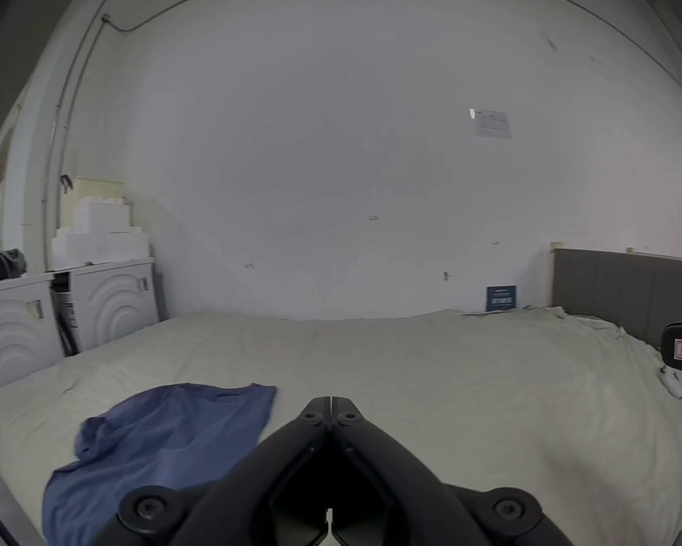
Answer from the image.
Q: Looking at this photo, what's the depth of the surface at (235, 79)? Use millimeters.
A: 1191
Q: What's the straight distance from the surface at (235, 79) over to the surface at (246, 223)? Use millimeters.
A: 908
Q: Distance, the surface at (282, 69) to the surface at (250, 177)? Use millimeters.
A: 673
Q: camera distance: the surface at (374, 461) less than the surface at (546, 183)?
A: yes
